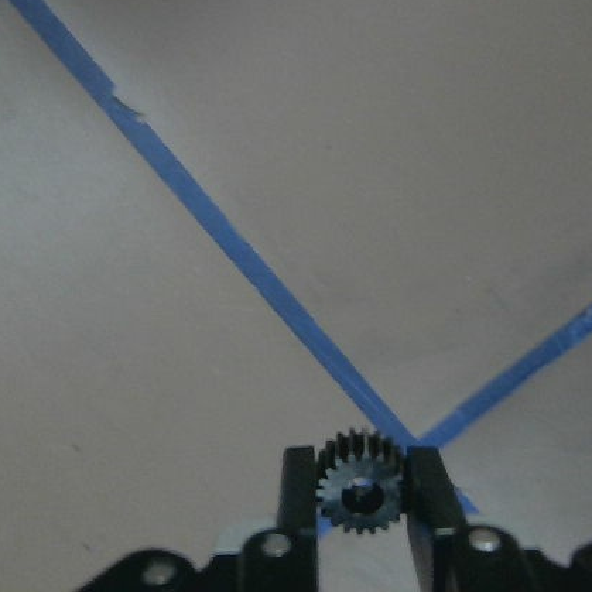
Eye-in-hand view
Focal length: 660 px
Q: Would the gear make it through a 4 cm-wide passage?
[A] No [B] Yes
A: [B] Yes
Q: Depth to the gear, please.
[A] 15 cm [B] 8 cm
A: [A] 15 cm
